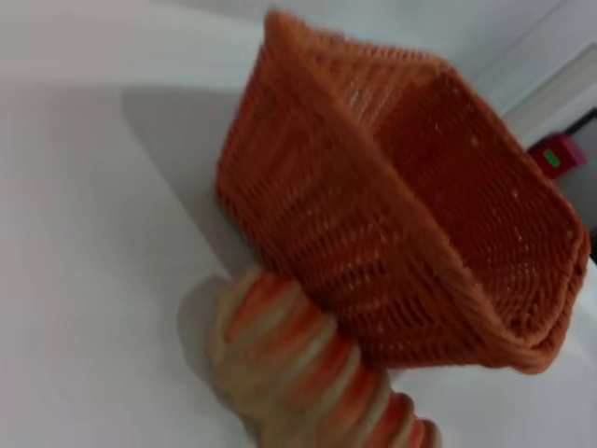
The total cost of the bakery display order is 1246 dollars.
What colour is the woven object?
It is reddish-orange brown.

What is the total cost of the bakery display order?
The total cost is 1246 dollars.

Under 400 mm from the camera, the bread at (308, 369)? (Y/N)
Y

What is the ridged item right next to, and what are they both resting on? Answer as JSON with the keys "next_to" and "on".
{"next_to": "basket", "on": "white surface"}

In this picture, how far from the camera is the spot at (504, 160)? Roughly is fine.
That's 459 mm.

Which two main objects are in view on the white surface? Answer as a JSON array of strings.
["woven basket", "ridged bread-like item"]

